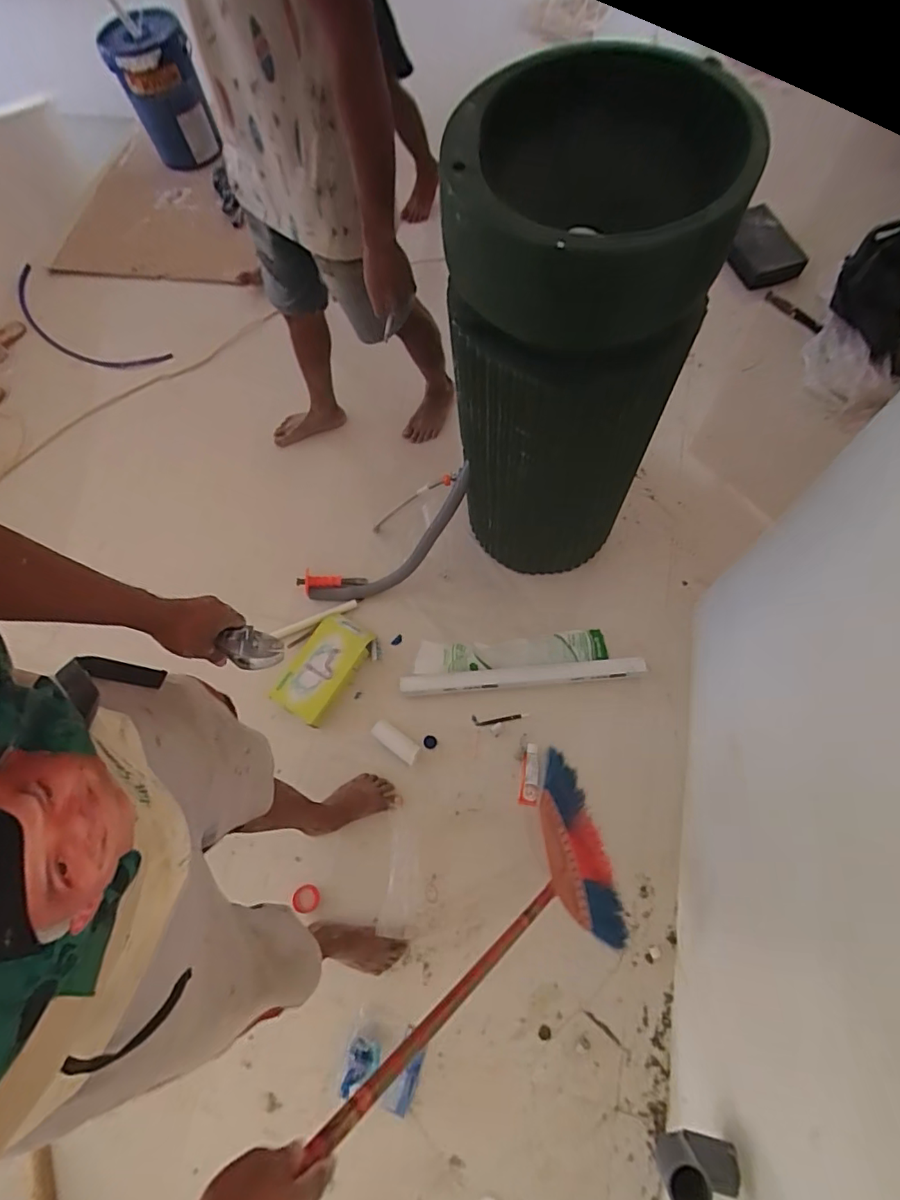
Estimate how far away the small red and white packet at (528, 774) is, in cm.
127.3
